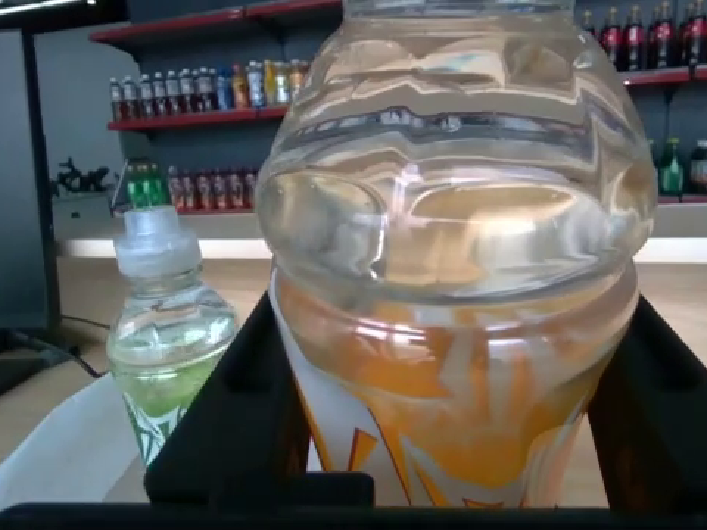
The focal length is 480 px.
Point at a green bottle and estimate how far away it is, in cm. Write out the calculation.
Location: (161, 346)
Endpoints: (106, 346), (228, 303)
Size in pixels = √((228 − 106)² + (346 − 303)²) = 129 px
True size ≈ 6.5 cm
Distance from the camera = focal length × true size / size in pixels = 480 × 6.5 / 129 = 24.2 cm
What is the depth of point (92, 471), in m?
0.330
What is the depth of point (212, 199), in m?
2.003
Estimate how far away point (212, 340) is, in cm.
24.9
